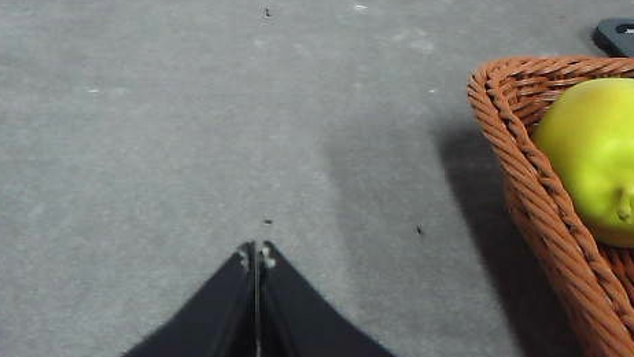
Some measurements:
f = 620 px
Side offset from my fingertips to the yellow-green fruit @ (620, 155), in millimetres? Leave out the unit. Use signs: + is right.
137
How far off are the gripper fingertips from the basket @ (534, 205), in millimetres? Leave out the unit.
139
Work out how far the yellow-green fruit @ (620, 155) is from the camera's viewpoint. (Unit: millimetres) Leave out the unit.
237
